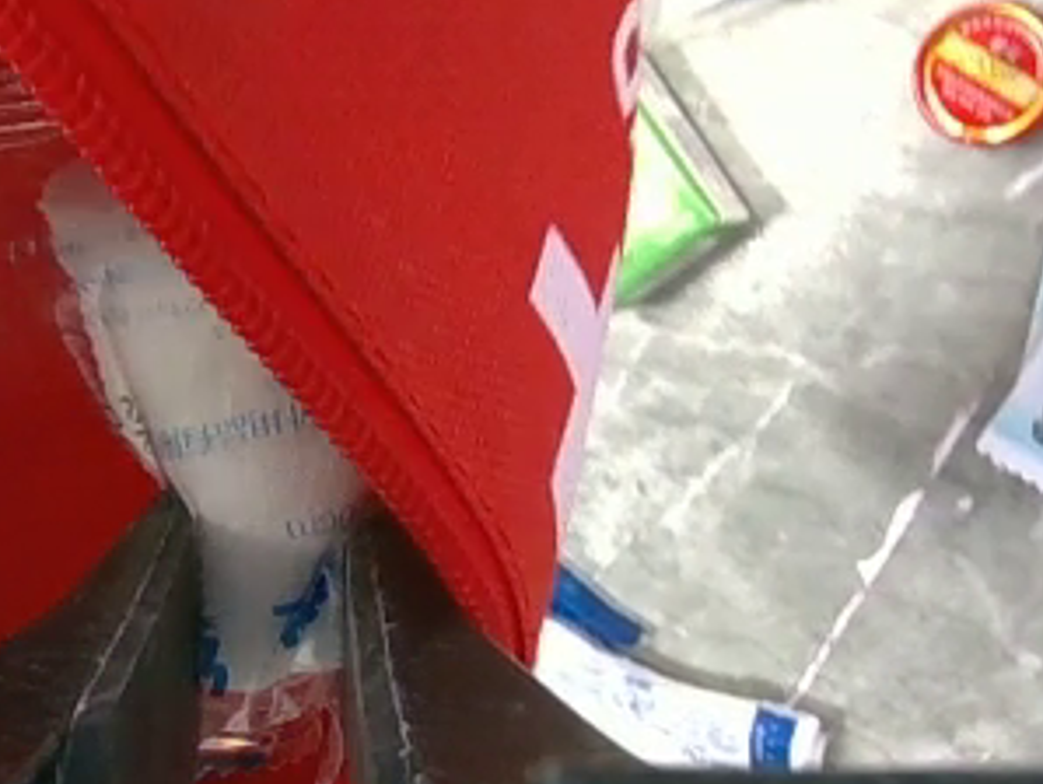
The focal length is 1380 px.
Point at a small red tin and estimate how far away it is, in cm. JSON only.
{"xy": [995, 57], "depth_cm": 24.2}
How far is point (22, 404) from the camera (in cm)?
14.6
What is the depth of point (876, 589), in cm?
27.7
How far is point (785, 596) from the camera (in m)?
0.292
